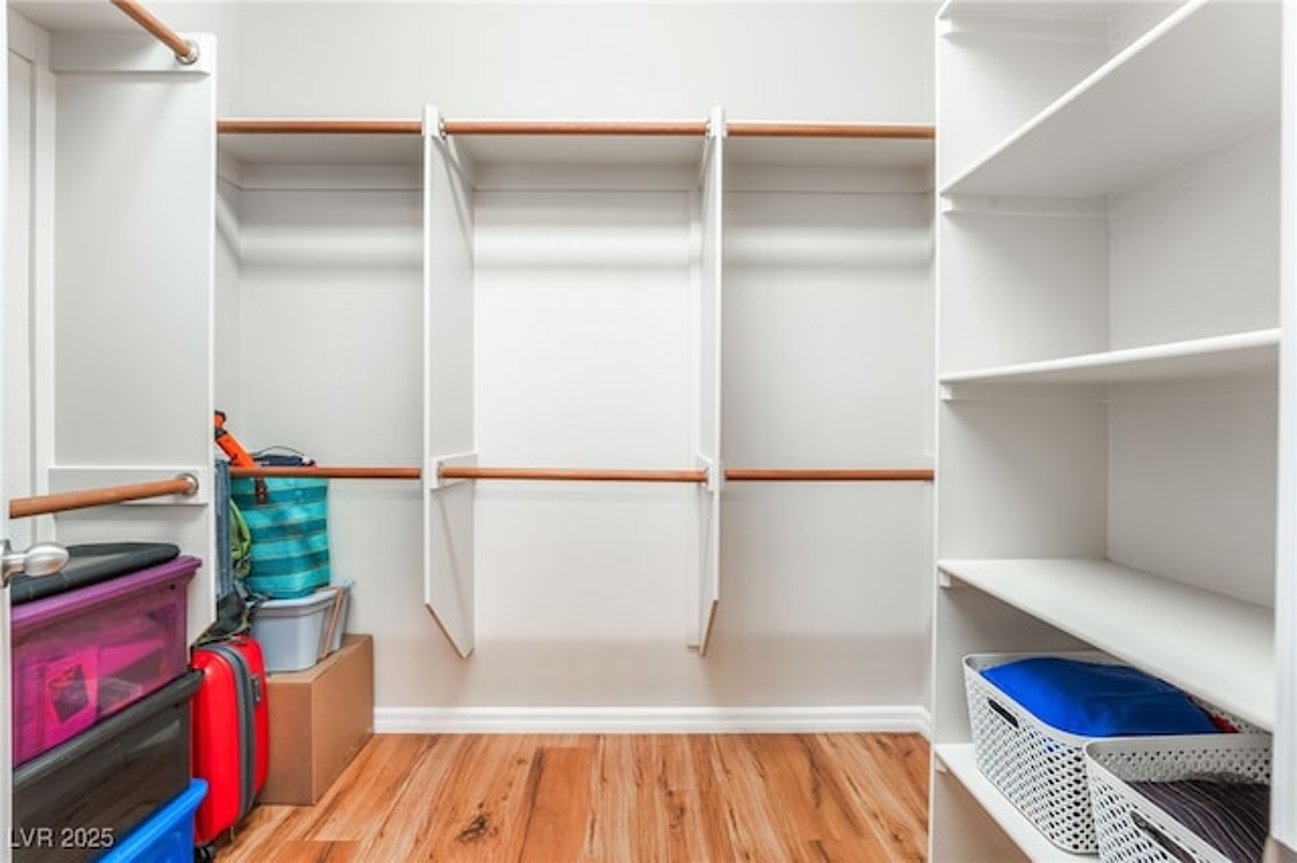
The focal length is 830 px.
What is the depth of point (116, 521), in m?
2.02
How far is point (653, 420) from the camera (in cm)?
274.4
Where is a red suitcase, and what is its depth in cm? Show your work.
Pixel: (230, 734)
Edge pixels: (207, 845), (236, 639)
Size in the image = √((236 − 207)² + (845 − 639)²) = 208 px
Physical size ≈ 52.8 cm
Distance from the camera = focal length × physical size / size in the image = 830 × 52.8 / 208 = 210.7 cm
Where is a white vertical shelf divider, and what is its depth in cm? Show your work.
Pixel: (132, 288)
Edge pixels: (124, 37), (193, 637)
Size in the image = √((193 − 124)² + (637 − 37)²) = 604 px
Physical size ≈ 146.0 cm
Distance from the camera = focal length × physical size / size in the image = 830 × 146.0 / 604 = 200.6 cm
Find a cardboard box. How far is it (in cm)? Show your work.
Pixel: (319, 722)
Edge pixels: (280, 803), (359, 637)
Size in the image = √((359 − 280)² + (803 − 637)²) = 184 px
Physical size ≈ 51.3 cm
Distance from the camera = focal length × physical size / size in the image = 830 × 51.3 / 184 = 231.4 cm
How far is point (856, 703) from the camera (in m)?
2.77
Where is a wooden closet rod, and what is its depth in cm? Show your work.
Pixel: (552, 126)
Edge pixels: (217, 126), (935, 132)
Size in the image = √((935 − 217)² + (132 − 126)²) = 718 px
Physical size ≈ 198.3 cm
Distance from the camera = focal length × physical size / size in the image = 830 × 198.3 / 718 = 229.2 cm
